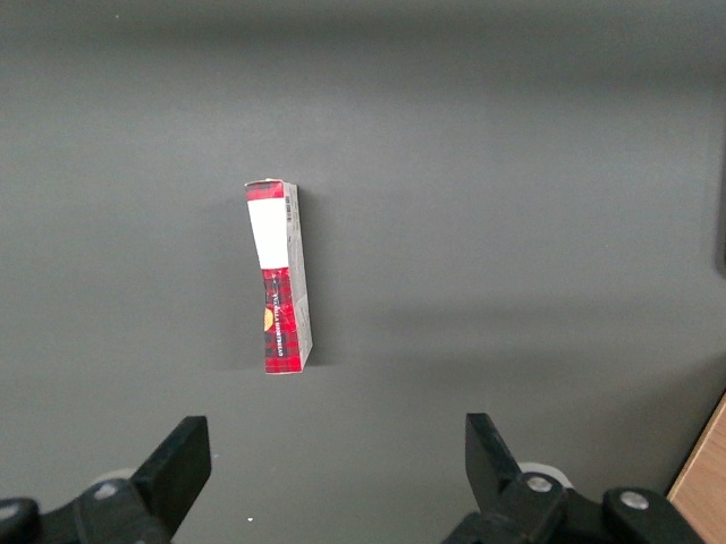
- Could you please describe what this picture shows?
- A long red tartan and white box lies on a grey surface, with two black gripper fingers at the bottom and a wooden edge in the lower right corner.
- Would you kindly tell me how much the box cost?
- I'm sorry, but I can't tell its price from the photo.
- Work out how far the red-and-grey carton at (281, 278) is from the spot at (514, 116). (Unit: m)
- 0.320 meters.
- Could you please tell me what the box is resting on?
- A plain grey surface
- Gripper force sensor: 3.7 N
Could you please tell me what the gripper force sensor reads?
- The gripper force sensor reads 3.7 N.
